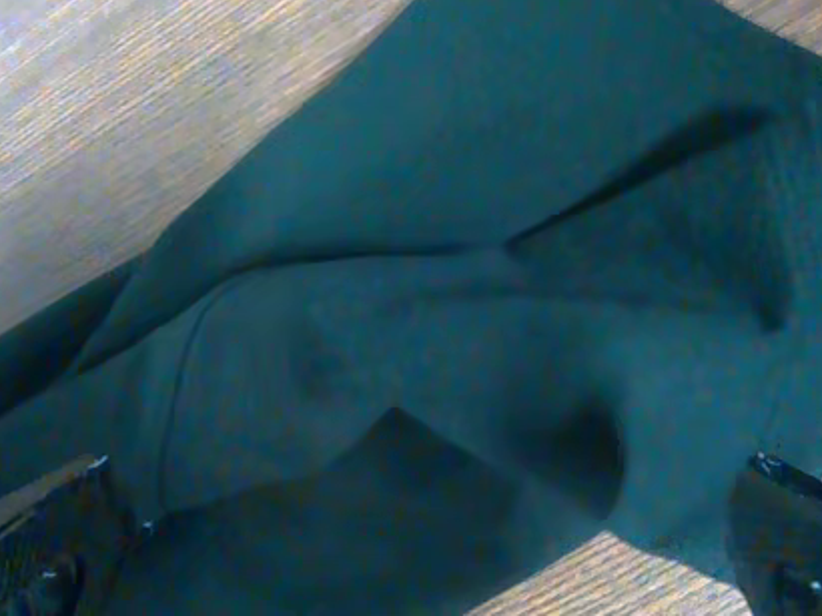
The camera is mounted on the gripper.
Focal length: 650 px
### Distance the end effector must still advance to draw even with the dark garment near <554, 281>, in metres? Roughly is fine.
0.08 m.

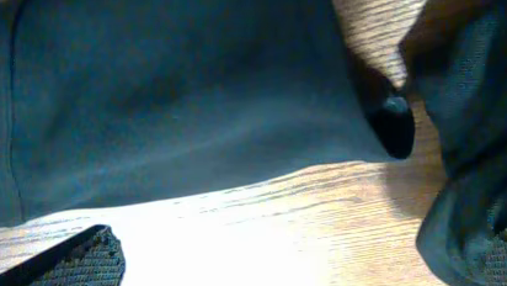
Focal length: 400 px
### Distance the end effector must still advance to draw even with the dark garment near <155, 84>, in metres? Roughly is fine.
0.05 m.

